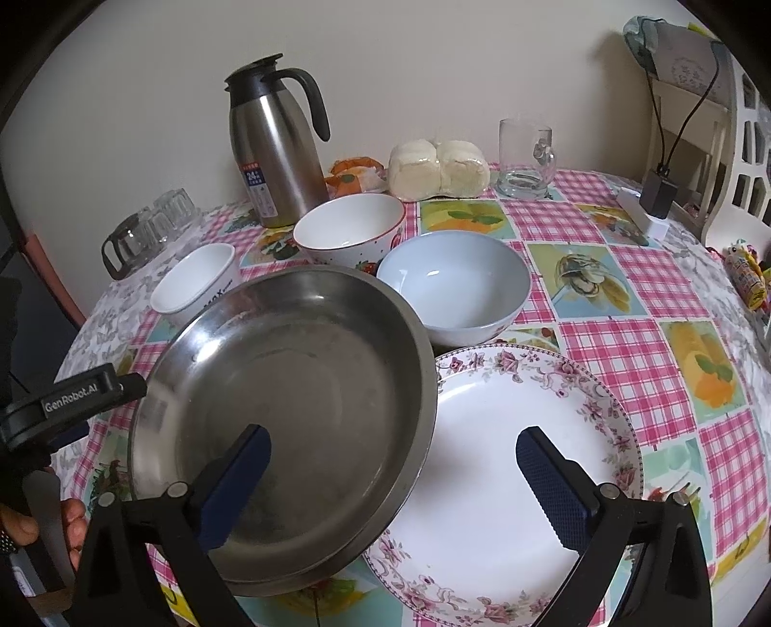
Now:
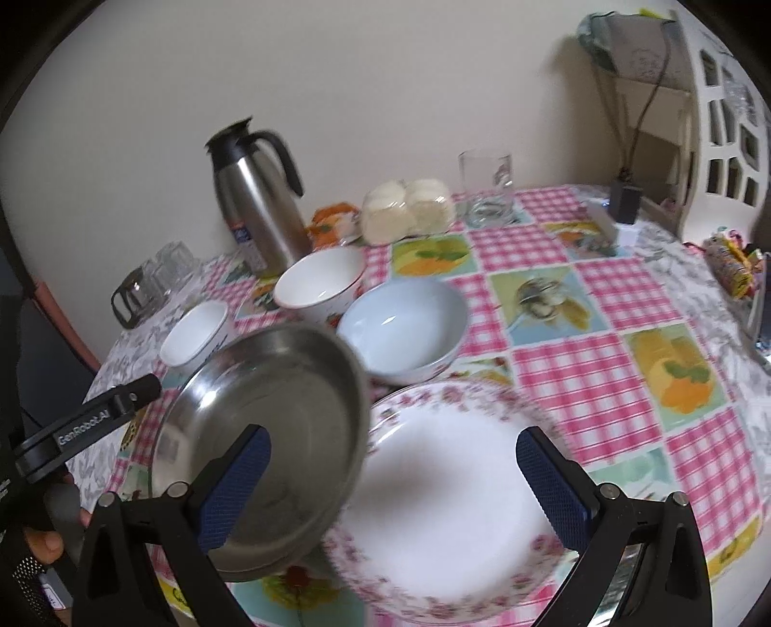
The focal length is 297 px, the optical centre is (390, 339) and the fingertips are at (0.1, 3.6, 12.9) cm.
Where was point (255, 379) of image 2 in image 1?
[264, 332]
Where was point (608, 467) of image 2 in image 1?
[653, 452]
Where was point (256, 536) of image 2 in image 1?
[262, 529]
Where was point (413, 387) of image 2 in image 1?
[464, 350]
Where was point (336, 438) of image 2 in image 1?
[372, 403]
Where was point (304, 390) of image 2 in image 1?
[328, 346]
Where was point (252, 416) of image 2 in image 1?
[259, 378]
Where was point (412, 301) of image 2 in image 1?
[459, 255]
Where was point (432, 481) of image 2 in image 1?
[482, 459]
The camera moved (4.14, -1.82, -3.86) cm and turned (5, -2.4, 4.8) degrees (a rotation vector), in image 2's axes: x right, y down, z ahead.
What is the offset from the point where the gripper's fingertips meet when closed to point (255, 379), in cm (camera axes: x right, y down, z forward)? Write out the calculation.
Same point in image 1: (264, 332)
Lens distortion: too large to triangulate
Depth by eye ≈ 27.7 cm
Right of the camera ≈ -13.8 cm
Down from the camera ≈ 4.1 cm
From the fingertips = (right, down, depth) - fingertips = (-13.8, 4.1, 27.7) - (0.1, 3.6, 12.9) = (-13.9, 0.5, 14.8) cm
Between the fingers? no
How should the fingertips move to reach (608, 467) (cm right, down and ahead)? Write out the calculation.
Same point in image 1: (653, 452)
Lens distortion: too large to triangulate
Depth by eye ≈ 16.5 cm
Right of the camera ≈ 16.6 cm
Down from the camera ≈ 9.7 cm
From the fingertips = (right, down, depth) - fingertips = (16.6, 9.7, 16.5) - (0.1, 3.6, 12.9) = (16.5, 6.1, 3.6) cm
Between the fingers? no
